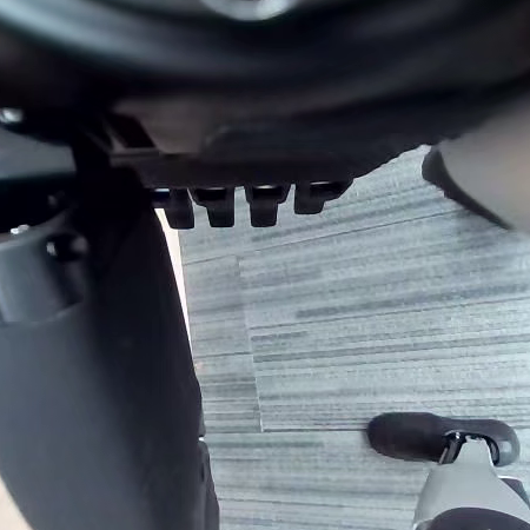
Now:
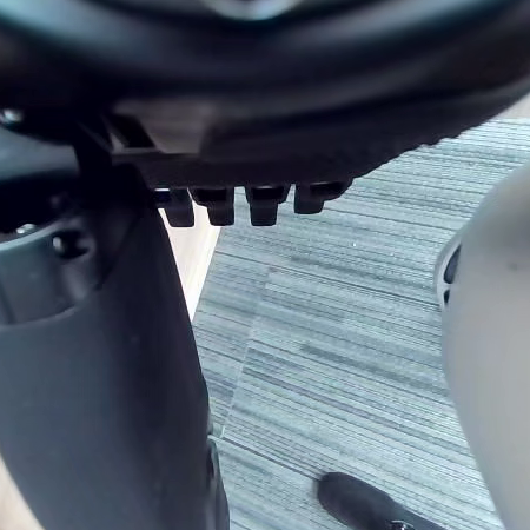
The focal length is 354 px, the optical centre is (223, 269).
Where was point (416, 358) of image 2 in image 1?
[399, 279]
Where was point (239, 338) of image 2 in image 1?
[239, 333]
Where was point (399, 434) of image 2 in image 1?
[417, 352]
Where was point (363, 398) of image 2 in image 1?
[370, 336]
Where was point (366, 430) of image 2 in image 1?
[386, 363]
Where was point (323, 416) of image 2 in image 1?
[343, 368]
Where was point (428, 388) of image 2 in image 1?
[421, 300]
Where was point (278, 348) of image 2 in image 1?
[276, 325]
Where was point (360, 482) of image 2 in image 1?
[402, 413]
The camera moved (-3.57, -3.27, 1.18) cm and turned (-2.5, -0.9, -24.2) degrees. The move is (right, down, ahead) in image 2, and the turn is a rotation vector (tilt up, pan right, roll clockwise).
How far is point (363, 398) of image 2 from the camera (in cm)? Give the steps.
Same point in image 1: (370, 336)
Lens distortion: small
Without the rotation = (370, 336) rotated by (2.5, 0.9, 24.2) degrees = (338, 376)
Disparity in x = 338 − 363 = -25 px
Pixels from centre = 338 − 223 = 115 px
Depth = (focal length × move right − pixels from centre × move ahead) ÷ disparity = (354 × (-3.57) − 115 × 1.18) ÷ (-25) = (-1263.78 − 135.7) ÷ (-25) = -1399.48 ÷ (-25) = 56.0 cm
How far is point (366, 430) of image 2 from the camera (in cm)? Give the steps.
Same point in image 1: (386, 363)
Lens distortion: small
Without the rotation = (386, 363) rotated by (2.5, 0.9, 24.2) degrees = (341, 407)
Disparity in x = 341 − 366 = -25 px
Pixels from centre = 341 − 223 = 118 px
Depth = (focal length × move right − pixels from centre × move ahead) ÷ disparity = (354 × (-3.57) − 118 × 1.18) ÷ (-25) = (-1263.78 − 139.24) ÷ (-25) = -1403.02 ÷ (-25) = 56.1 cm
